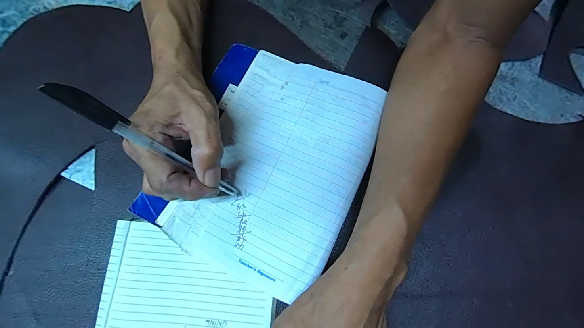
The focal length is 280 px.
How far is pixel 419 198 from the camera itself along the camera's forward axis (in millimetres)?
211

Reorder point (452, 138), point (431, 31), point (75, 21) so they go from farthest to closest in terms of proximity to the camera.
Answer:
point (75, 21) → point (431, 31) → point (452, 138)

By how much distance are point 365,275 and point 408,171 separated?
0.086 meters

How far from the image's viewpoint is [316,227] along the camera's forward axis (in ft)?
0.784

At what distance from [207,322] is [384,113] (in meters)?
0.244

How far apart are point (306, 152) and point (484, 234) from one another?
0.174 metres

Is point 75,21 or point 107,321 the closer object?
point 107,321

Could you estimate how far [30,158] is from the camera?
0.910 ft

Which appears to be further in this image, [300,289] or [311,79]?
[311,79]

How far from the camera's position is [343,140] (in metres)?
0.255

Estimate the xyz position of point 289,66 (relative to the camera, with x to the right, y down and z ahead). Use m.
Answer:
(-0.003, -0.102, 0.290)

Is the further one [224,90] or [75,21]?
[75,21]

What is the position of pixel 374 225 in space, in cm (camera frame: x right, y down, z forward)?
(6.2, 4.6, 20.7)

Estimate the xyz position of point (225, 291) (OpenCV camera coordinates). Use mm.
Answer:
(-58, 112, 242)

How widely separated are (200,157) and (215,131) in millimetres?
23

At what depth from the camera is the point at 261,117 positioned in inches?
10.97

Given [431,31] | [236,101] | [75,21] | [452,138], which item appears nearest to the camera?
[452,138]

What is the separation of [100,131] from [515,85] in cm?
43.9

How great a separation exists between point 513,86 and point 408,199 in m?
0.201

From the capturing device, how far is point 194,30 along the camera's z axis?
10.97 inches

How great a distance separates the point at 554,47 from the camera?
0.297 m

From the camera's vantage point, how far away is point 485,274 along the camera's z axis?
0.783ft

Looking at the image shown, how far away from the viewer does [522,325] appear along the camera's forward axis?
22.6 cm
